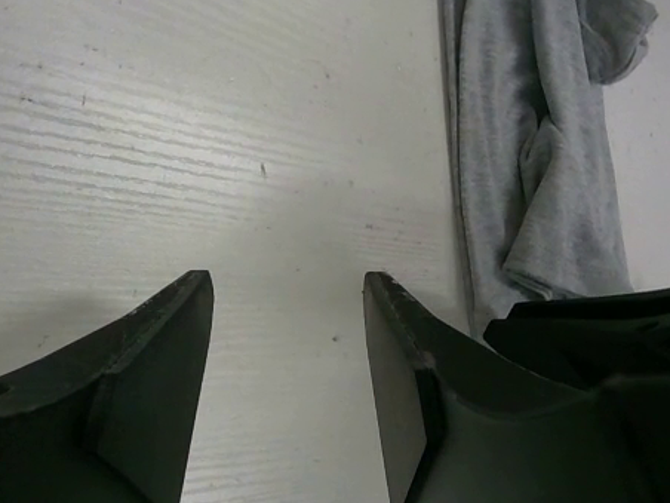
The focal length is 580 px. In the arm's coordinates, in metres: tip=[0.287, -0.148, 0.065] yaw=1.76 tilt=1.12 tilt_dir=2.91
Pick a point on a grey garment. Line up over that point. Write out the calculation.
Grey garment: pixel (546, 18)
Going straight down, the gripper lands at: (184, 282)
Offset right in the image ~ 0.185 m
Offset up in the image ~ 0.132 m
Image right, in the arm's axes = (cos(yaw), sin(yaw)) = (cos(1.76), sin(1.76)) = (-0.188, 0.982)
Image up, in the arm's axes = (-sin(yaw), cos(yaw)) = (-0.982, -0.188)
Move = offset right * image right + offset up * image up = 0.185 * (-0.188, 0.982) + 0.132 * (-0.982, -0.188) = (-0.164, 0.157) m
Goal = tip + move = (0.287, -0.148) + (-0.164, 0.157) = (0.123, 0.009) m
Length of the move = sqrt((-0.164)**2 + 0.157**2) = 0.227 m
Already lined up (within 0.02 m)? 0.227 >= 0.02, so no
